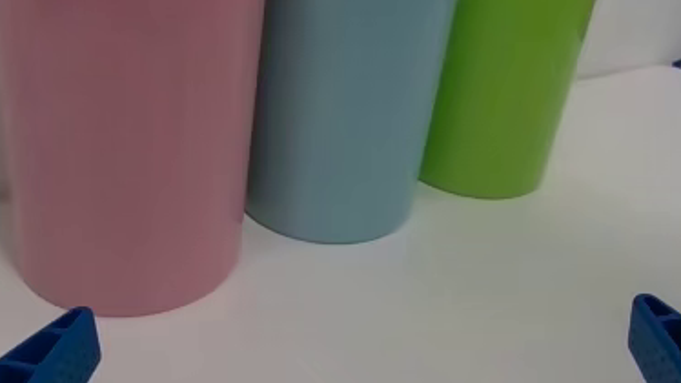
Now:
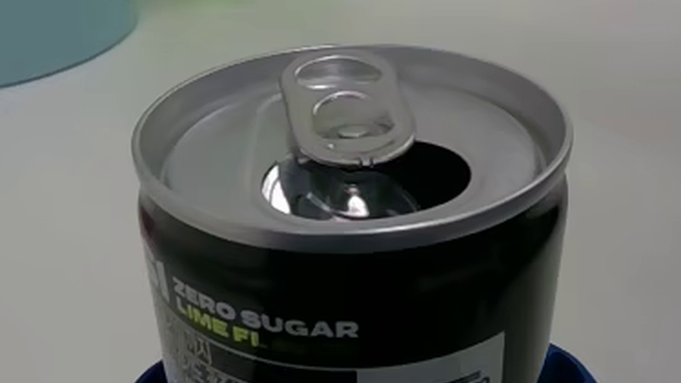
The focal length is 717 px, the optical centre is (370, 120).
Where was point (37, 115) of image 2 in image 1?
[363, 276]
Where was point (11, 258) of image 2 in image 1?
out of view
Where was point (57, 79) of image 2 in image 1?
[370, 247]
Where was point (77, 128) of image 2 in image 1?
[391, 294]
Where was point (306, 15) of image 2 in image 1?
[529, 233]
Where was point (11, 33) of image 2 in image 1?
[354, 215]
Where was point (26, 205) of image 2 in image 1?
[373, 347]
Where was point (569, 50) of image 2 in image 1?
out of view
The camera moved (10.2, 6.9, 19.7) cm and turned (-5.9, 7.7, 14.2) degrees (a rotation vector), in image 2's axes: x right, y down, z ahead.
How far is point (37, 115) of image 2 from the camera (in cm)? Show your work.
In image 1: (363, 276)
Lens distortion: small
With the camera's turn undone = (363, 276) rotated by (5.9, -7.7, -14.2) degrees = (297, 210)
Disparity in x = 297 − 37 = 260 px
Pixels from centre = 297 − 370 = -73 px
Depth = (focal length × move right − pixels from centre × move ahead) ÷ disparity = (717 × 10.2 − (-73) × 19.7) ÷ 260 = (7313.4 − (-1438.1)) ÷ 260 = 8751.5 ÷ 260 = 33.7 cm
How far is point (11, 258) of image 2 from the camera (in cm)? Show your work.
In image 1: out of view, so can't triangulate
Estimated depth ≈ 24.7 cm
